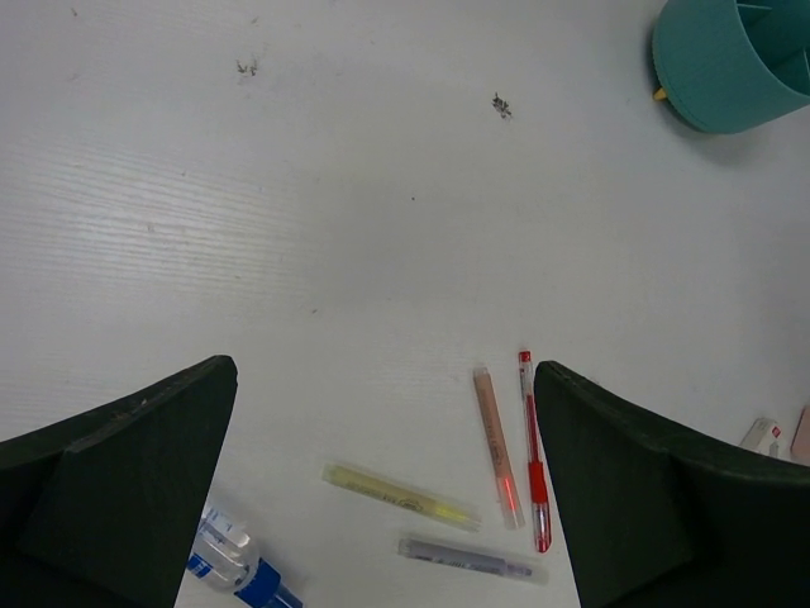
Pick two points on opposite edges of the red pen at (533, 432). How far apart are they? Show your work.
True size ≈ 15.0 cm
Edges: (525, 351), (545, 551)
Size in pixels = √((545 − 525)² + (551 − 351)²) = 201 px
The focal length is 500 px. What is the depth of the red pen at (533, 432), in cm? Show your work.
Distance = focal length × true size / size in pixels = 500 × 15.0 / 201 = 37.3 cm
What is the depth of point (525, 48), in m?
0.416
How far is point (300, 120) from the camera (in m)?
0.341
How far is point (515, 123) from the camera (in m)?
0.404
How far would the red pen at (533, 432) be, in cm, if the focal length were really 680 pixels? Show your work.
Distance = focal length × true size / size in pixels = 680 × 15.0 / 201 = 50.7 cm
